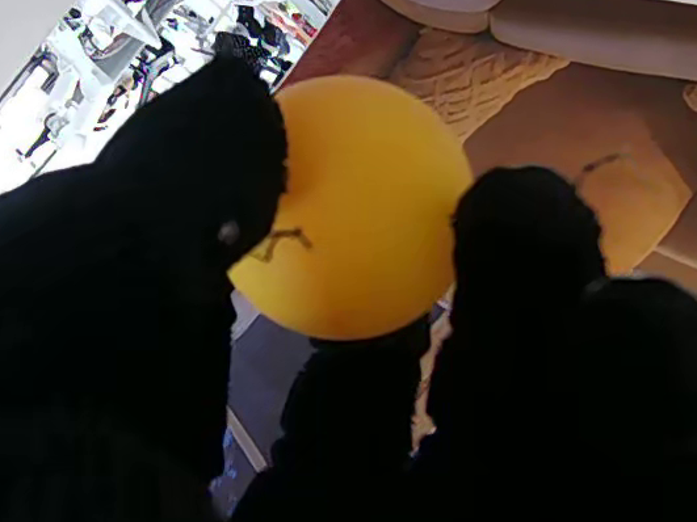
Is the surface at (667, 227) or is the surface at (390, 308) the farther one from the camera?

The more distant is the surface at (667, 227).

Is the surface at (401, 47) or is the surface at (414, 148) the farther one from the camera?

The more distant is the surface at (401, 47).

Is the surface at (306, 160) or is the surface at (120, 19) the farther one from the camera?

The more distant is the surface at (120, 19).

